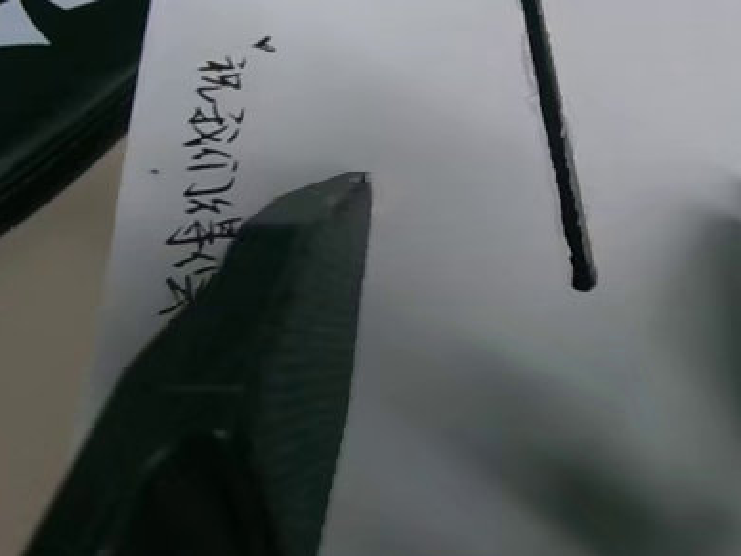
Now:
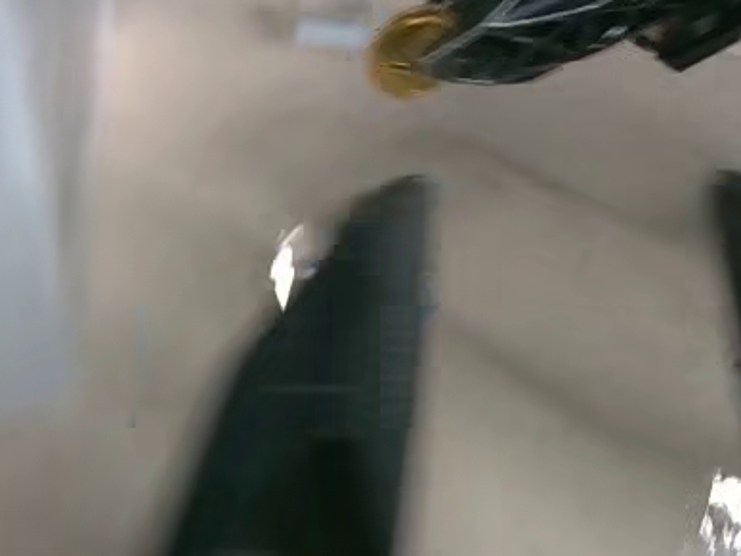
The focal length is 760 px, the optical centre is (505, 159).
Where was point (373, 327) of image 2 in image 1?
on the gripper
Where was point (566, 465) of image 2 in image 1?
out of view
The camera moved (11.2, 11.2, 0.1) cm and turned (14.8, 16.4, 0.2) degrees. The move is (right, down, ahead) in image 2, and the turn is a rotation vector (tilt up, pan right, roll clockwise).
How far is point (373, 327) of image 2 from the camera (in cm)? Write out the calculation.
In image 1: it moves with the camera, so can't triangulate
Depth ≈ 7.5 cm
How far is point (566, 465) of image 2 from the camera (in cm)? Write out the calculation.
In image 1: out of view, so can't triangulate
Depth ≈ 20.2 cm
